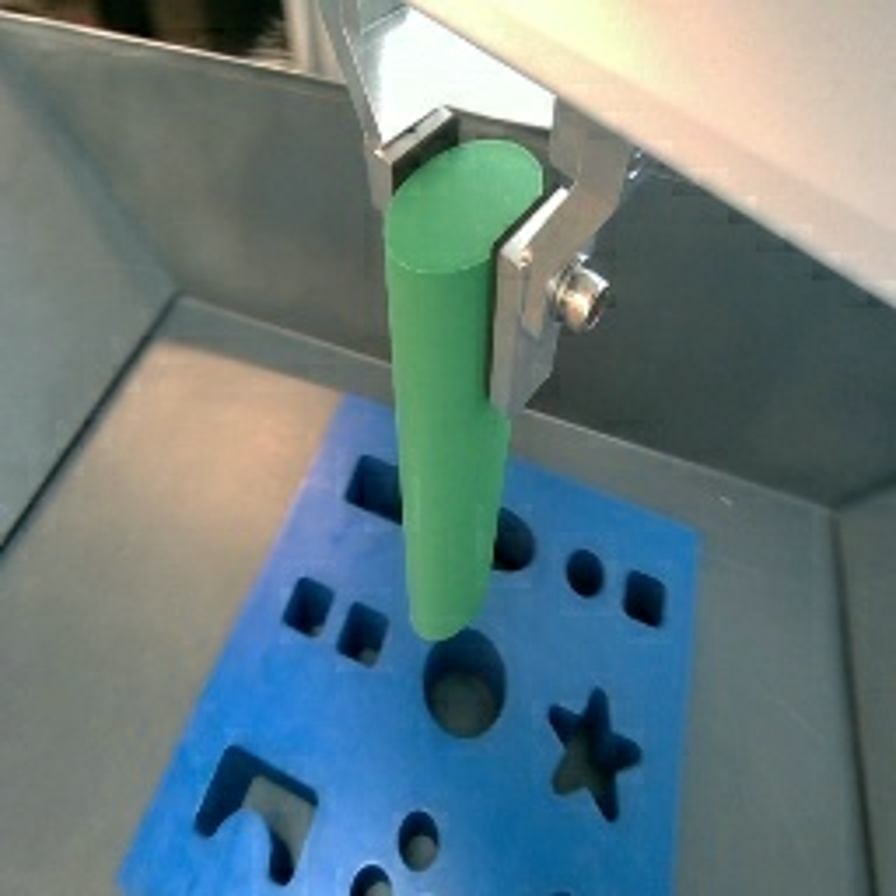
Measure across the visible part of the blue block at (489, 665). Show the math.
Real size ~ 23.5 cm
Opposite edges: (229, 646), (683, 680)
Apparent size = sqrt((683 - 229)**2 + (680 - 646)**2) = 455 px
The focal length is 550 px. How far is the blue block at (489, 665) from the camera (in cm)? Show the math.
Depth = focal length * real size / apparent size = 550 * 23.5 / 455 = 28.4 cm
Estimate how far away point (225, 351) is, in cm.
44.8
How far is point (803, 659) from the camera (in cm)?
33.5
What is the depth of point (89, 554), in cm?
36.3
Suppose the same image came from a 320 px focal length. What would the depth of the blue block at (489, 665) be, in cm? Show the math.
Depth = focal length * real size / apparent size = 320 * 23.5 / 455 = 16.5 cm
